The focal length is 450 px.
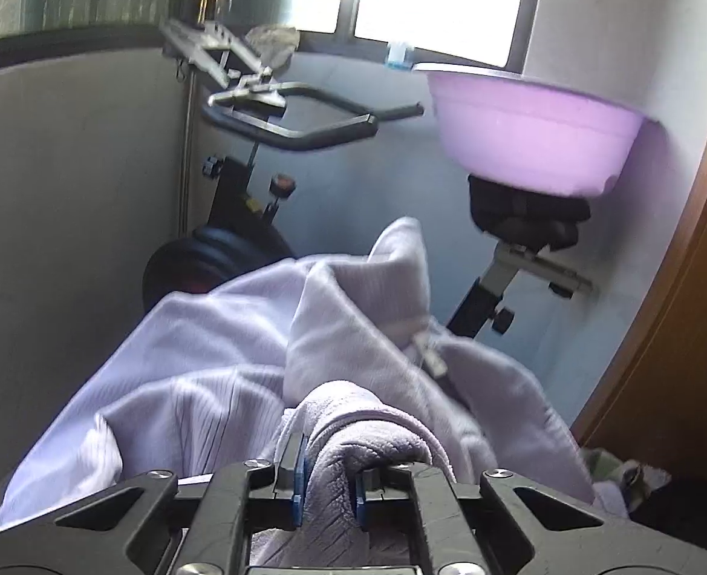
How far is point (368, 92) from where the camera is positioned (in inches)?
34.76

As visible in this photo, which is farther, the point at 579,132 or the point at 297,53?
the point at 297,53

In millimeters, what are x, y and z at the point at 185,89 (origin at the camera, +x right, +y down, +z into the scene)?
(-408, -506, 1002)

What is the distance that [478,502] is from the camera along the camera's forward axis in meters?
0.086

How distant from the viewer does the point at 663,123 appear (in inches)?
20.42

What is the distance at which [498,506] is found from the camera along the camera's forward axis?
7.8 centimetres

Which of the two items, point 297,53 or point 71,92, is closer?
point 71,92

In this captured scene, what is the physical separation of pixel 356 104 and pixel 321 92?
0.074 m

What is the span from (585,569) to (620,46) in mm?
819

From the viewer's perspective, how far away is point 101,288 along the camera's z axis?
0.968 m

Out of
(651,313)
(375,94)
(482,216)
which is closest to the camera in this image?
(651,313)

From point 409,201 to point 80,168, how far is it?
710 mm

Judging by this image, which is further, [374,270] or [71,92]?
[71,92]

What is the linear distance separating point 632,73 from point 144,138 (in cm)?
101.6

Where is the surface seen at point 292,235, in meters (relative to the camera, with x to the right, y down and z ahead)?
(-0.149, -0.129, 1.102)

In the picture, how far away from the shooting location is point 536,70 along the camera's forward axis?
0.714m

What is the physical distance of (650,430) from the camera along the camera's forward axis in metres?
0.529

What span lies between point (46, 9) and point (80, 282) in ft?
2.144

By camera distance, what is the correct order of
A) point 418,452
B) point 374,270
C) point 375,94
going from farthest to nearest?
1. point 375,94
2. point 374,270
3. point 418,452

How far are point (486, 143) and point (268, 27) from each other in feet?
2.210

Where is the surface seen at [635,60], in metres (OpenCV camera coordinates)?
(0.466, -0.386, 0.569)

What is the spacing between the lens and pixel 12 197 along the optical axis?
27.11 inches

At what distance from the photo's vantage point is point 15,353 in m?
0.773
